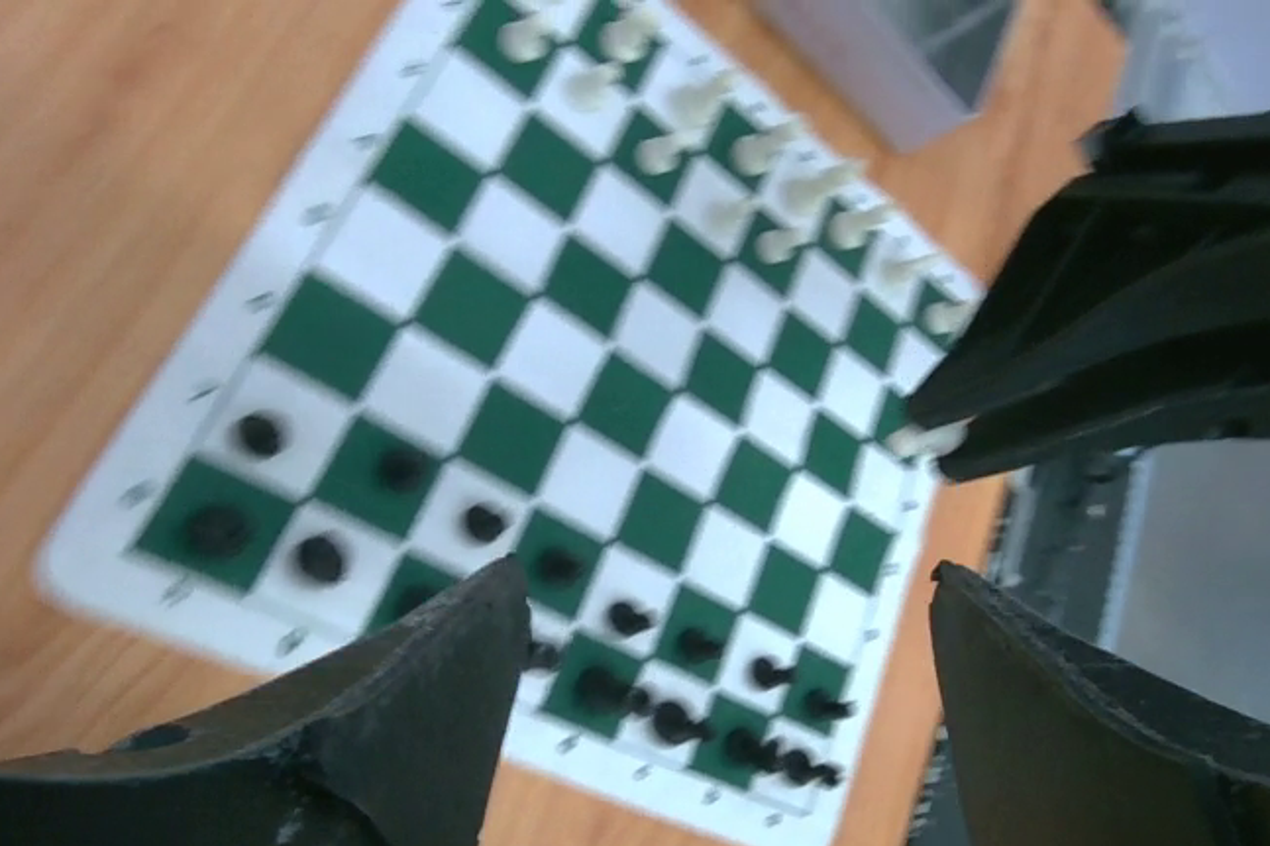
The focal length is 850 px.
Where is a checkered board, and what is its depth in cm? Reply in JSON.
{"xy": [497, 313], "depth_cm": 33.5}
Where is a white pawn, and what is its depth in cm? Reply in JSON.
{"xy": [758, 148], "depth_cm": 41.7}
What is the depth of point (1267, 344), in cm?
20.7
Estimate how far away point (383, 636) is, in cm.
10.5
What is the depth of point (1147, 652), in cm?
58.3
